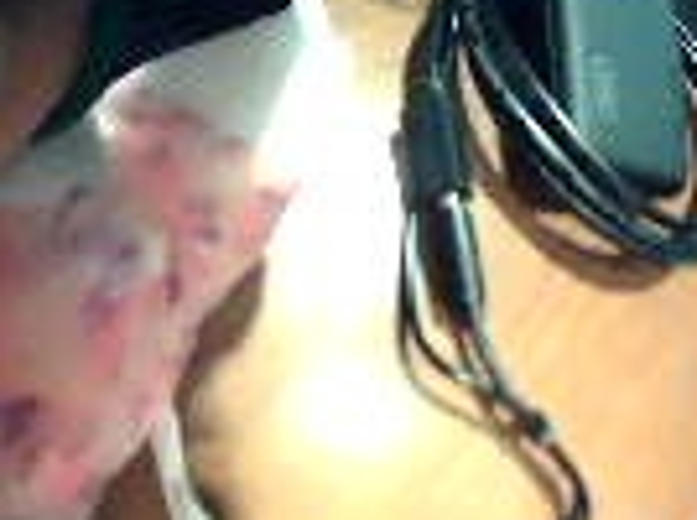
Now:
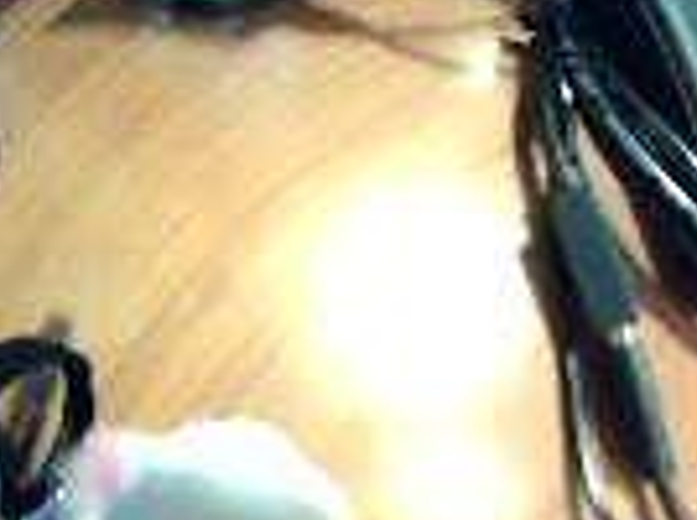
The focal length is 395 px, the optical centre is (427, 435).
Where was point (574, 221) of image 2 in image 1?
[429, 113]
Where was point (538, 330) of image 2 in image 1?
[396, 201]
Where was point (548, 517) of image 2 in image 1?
[380, 345]
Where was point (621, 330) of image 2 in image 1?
[448, 197]
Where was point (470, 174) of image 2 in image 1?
[357, 77]
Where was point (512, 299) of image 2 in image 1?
[369, 171]
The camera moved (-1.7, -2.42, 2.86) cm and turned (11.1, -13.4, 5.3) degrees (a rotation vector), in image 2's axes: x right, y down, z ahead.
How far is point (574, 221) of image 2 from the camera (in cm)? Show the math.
In image 1: (429, 113)
Lens distortion: too large to triangulate
Depth ≈ 7.8 cm
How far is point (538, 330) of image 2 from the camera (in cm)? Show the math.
In image 1: (396, 201)
Lens distortion: too large to triangulate
Depth ≈ 8.8 cm
